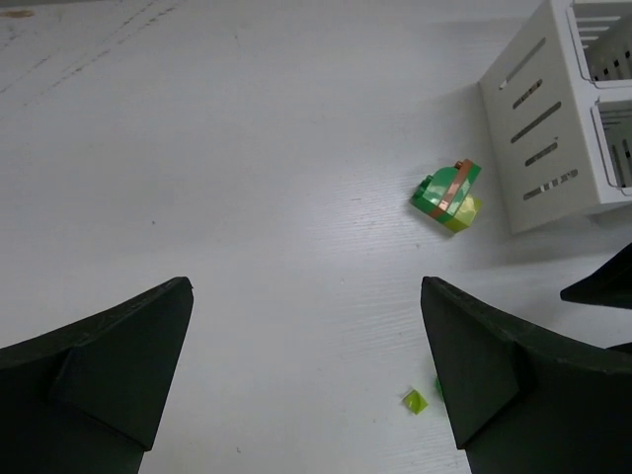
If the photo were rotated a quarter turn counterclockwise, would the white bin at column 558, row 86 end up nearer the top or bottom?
top
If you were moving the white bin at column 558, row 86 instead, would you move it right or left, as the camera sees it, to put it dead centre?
left
